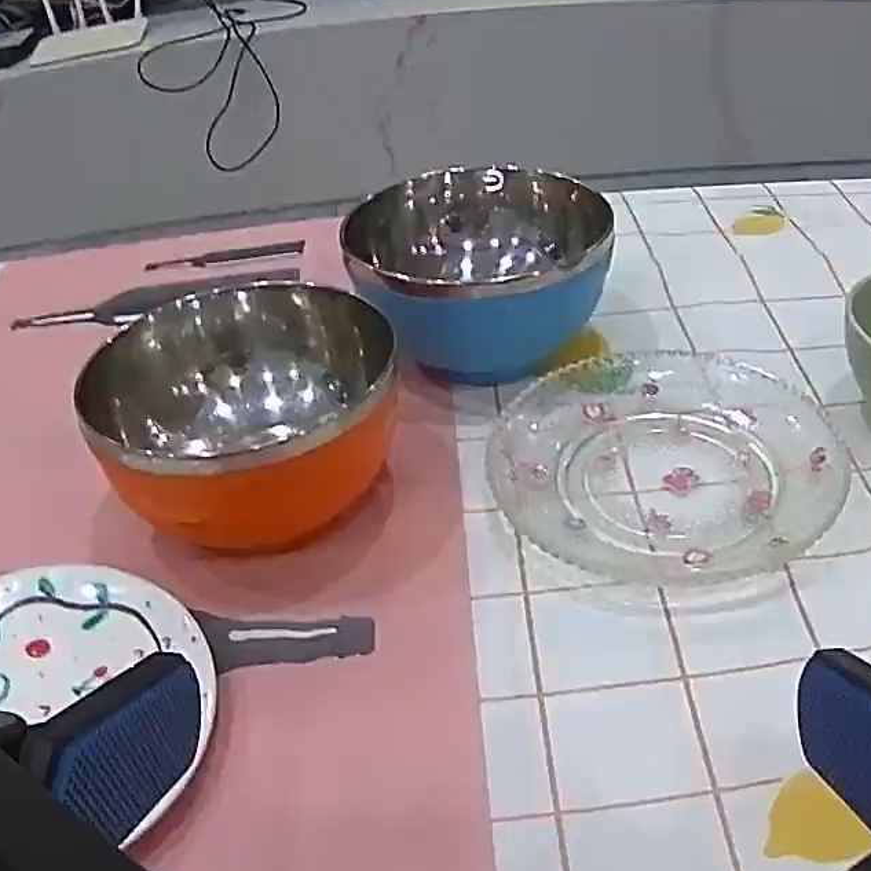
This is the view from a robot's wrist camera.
depth of the painted plate seen at <657, 465>: 43.3 cm
the blue bowl seen at <435, 248> breadth: 11.3 cm
the steel bowl seen at <235, 416> vs the blue bowl seen at <435, 248> closest: The steel bowl
